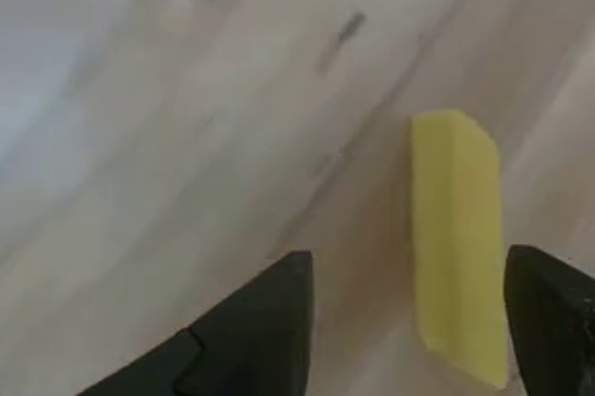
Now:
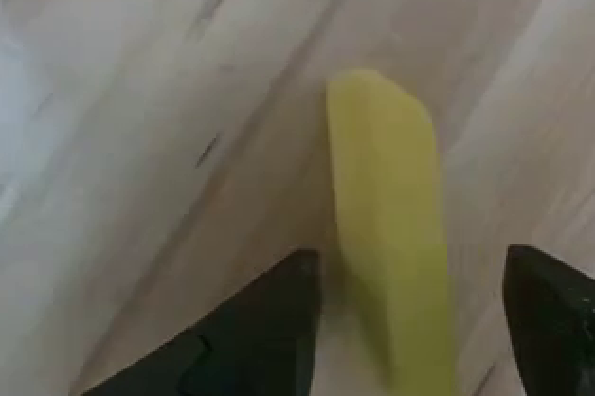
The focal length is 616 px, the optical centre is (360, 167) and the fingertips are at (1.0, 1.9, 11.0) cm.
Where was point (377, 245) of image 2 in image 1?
[449, 245]
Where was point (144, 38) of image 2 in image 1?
[279, 77]
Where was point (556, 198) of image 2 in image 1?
[585, 218]
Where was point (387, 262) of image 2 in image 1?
[457, 259]
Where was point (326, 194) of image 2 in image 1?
[407, 204]
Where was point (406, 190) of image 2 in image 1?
[475, 203]
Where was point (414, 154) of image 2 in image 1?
[478, 176]
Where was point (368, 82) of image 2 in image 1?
[450, 118]
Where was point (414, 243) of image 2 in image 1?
[479, 245]
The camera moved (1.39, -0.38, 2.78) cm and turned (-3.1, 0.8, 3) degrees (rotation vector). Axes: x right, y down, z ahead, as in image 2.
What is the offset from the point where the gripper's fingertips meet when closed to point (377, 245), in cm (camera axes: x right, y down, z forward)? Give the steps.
In image 1: (449, 245)
Lens distortion: small
Corrected for the turn = (449, 245) rotated by (3.1, -0.8, -3) degrees = (443, 207)
Parallax in x = 443 − 377 = 66 px
Pixels from centre = 443 − 360 = 83 px
Depth = (focal length × move right − pixels from centre × move ahead) / parallax = (616 × 1.39 − 83 × 2.78) / 66 = (856.24 − 230.74) / 66 = 625.5 / 66 = 9.5 cm
Right of the camera = (x − centre x) × depth / focal length = (377 − 360) × 9.5 / 616 = 0.3 cm
Down from the camera = (y − centre y) × depth / focal length = (245 − 167) × 9.5 / 616 = 1.2 cm
From the fingertips = (right, down, depth) − fingertips = (0.3, 1.2, 9.5) − (1.0, 1.9, 11.0) = (-0.7, -0.7, -1.5) cm
If I closed now, would that point be between the fingertips? maybe
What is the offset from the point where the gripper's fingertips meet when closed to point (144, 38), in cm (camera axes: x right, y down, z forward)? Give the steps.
In image 1: (279, 77)
Lens distortion: small
Corrected for the turn = (279, 77) rotated by (3.1, -0.8, -3) degrees = (264, 47)
Parallax in x = 264 − 144 = 120 px
Pixels from centre = 264 − 360 = -96 px
Depth = (focal length × move right − pixels from centre × move ahead) / parallax = (616 × 1.39 − (-96) × 2.78) / 120 = (856.24 − (-266.88)) / 120 = 1123.12 / 120 = 9.4 cm
Right of the camera = (x − centre x) × depth / focal length = (144 − 360) × 9.4 / 616 = -3.3 cm
Down from the camera = (y − centre y) × depth / focal length = (38 − 167) × 9.4 / 616 = -2.0 cm
From the fingertips = (right, down, depth) − fingertips = (-3.3, -2.0, 9.4) − (1.0, 1.9, 11.0) = (-4.3, -3.9, -1.6) cm
If I closed now, would that point be between the fingertips? no
